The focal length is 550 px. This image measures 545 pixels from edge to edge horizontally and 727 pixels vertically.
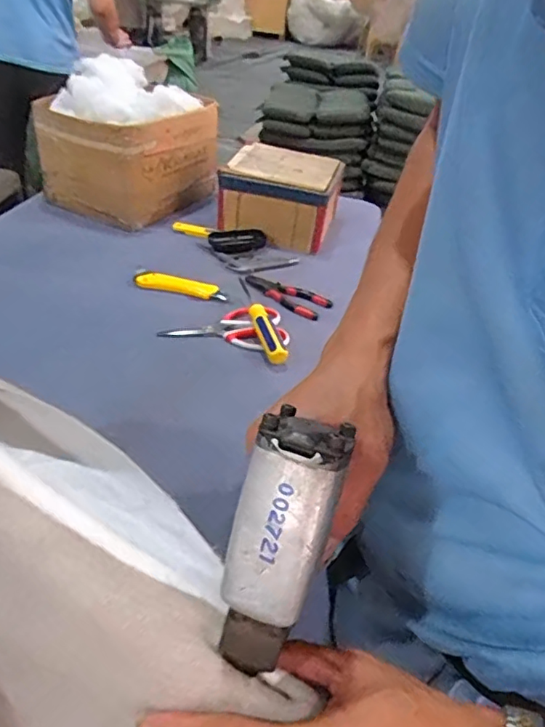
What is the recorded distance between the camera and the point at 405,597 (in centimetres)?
37.2

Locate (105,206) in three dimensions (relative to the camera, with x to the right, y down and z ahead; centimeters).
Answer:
(-32.2, -30.4, 106.8)

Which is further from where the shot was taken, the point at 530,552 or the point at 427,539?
the point at 427,539

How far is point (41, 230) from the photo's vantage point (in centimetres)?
107.7

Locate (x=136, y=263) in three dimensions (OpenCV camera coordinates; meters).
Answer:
(-0.254, -0.186, 1.031)

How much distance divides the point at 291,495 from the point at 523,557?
138 mm

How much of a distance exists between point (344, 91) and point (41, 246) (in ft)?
5.757

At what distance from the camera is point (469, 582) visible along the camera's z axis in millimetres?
321

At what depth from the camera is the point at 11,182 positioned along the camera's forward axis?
6.649 feet

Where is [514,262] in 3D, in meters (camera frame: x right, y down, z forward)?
(0.103, -0.043, 0.235)

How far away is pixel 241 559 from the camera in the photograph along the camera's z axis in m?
0.251

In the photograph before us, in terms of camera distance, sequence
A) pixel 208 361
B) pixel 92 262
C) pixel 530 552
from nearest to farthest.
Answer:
pixel 530 552 → pixel 208 361 → pixel 92 262

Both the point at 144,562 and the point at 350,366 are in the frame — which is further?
the point at 350,366

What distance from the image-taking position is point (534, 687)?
1.000ft

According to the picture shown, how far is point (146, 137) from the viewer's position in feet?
3.316

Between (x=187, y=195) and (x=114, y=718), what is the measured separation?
1.051 meters

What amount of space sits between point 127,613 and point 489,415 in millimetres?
204

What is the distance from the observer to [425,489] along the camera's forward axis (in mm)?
327

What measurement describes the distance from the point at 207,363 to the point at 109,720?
0.607 m

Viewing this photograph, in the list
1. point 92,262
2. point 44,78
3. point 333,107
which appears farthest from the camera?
point 333,107

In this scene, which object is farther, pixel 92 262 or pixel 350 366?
pixel 92 262

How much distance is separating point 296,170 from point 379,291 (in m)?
0.824

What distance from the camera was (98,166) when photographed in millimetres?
1000
